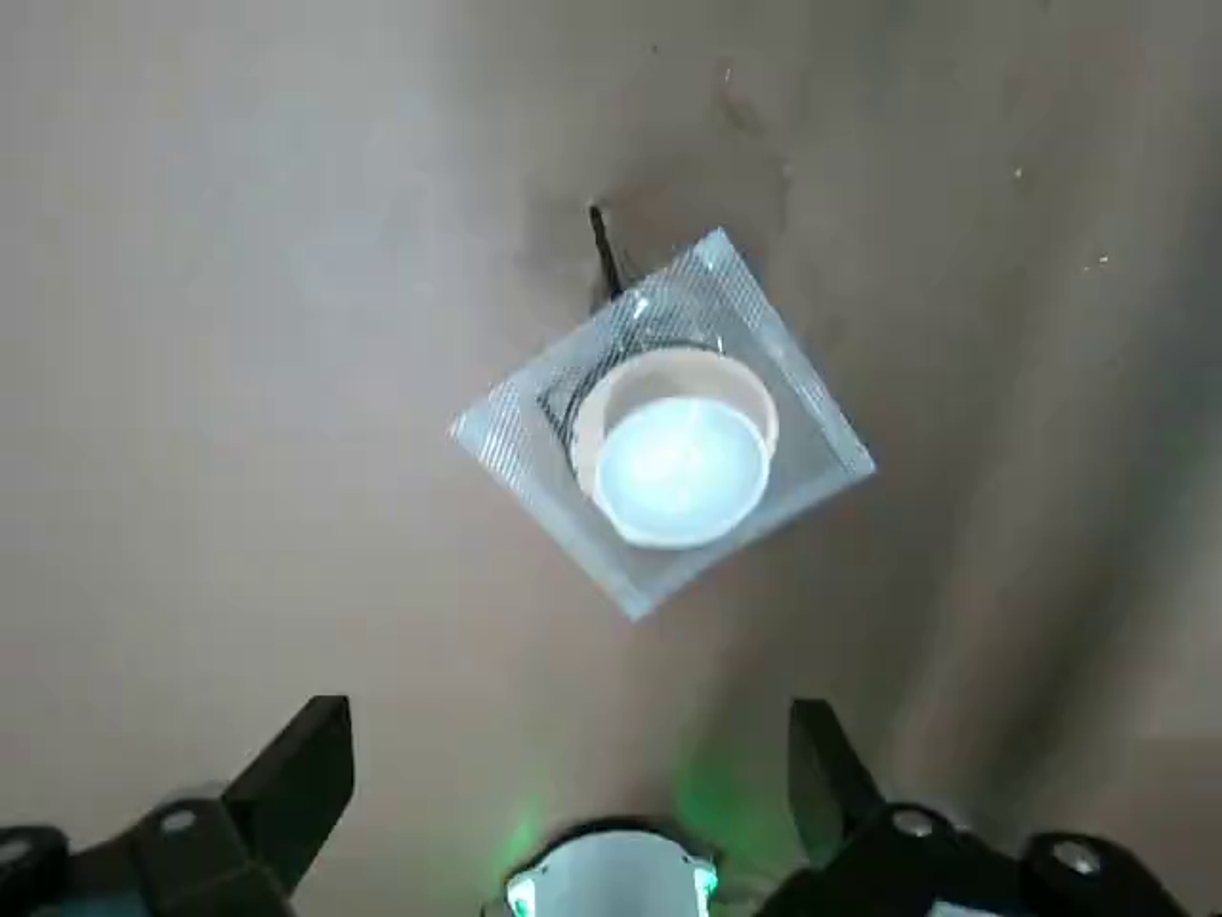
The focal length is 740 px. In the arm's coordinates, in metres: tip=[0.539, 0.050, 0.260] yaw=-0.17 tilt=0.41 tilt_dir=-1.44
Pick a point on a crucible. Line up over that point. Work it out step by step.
Crucible: at (673, 461)
Where the gripper would land: (550, 416)
Offset right in the image ≈ 0.042 m
Offset up in the image ≈ -0.009 m
Image right, in the arm's axes = (cos(yaw), sin(yaw)) = (cos(-0.17), sin(-0.17)) = (0.986, -0.169)
Image up, in the arm's axes = (-sin(yaw), cos(yaw)) = (0.169, 0.986)
Move = offset right · image right + offset up · image up = 0.042 · (0.986, -0.169) + (-0.009) · (0.169, 0.986) = (0.040, -0.016) m
New position = tip + move = (0.539, 0.050) + (0.040, -0.016) = (0.579, 0.034) m
Length of the move = √(0.040² + (-0.016)²) = 0.043 m
Lined up before the move (within 0.02 m)? 0.043 ≥ 0.02, so no
